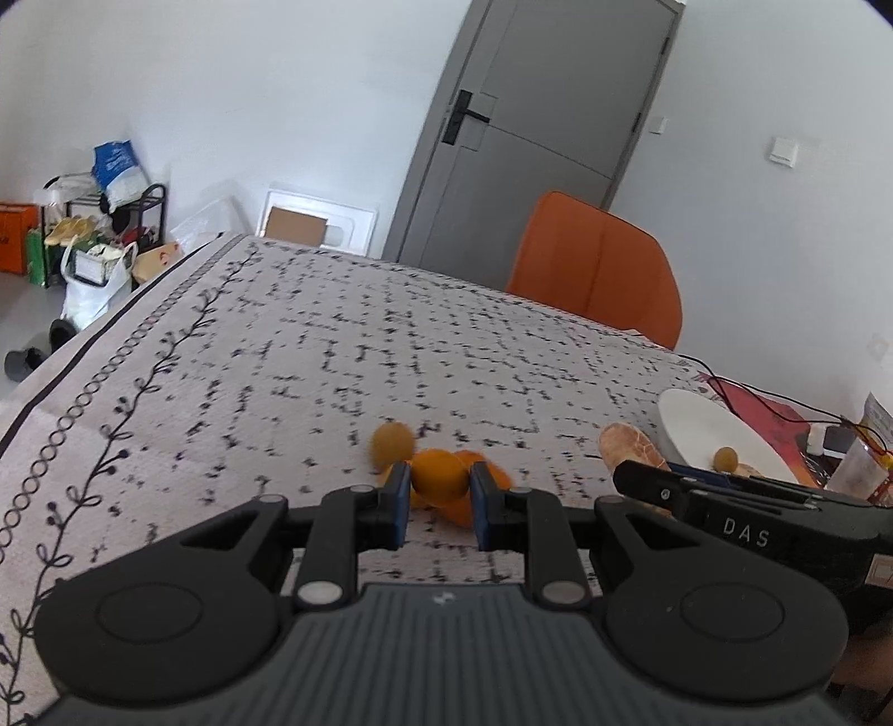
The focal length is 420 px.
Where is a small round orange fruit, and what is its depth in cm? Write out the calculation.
Position in the image: (438, 474)
Edge pixels: (437, 449), (442, 505)
Size in the image = sqrt((442 - 437)**2 + (505 - 449)**2) = 56 px
Actual size ~ 2.0 cm
Distance from the camera = focal length * actual size / size in the image = 420 * 2.0 / 56 = 15.0 cm
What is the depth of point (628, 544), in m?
0.072
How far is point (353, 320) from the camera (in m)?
0.347
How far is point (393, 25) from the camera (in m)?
1.162
